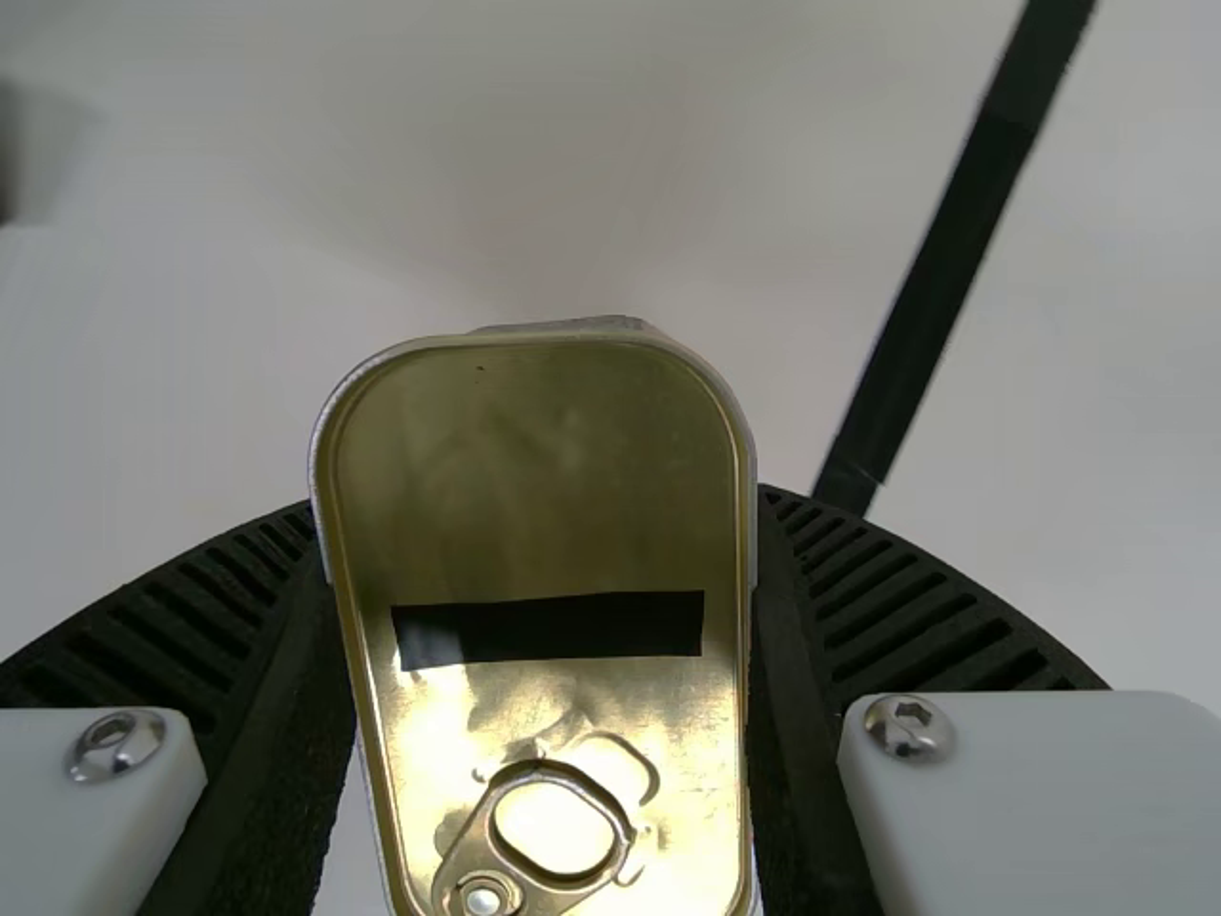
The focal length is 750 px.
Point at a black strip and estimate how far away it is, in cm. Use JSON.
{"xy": [1044, 39], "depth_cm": 20.4}
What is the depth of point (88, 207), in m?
0.20
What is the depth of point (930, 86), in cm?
20.5
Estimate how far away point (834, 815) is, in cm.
6.2
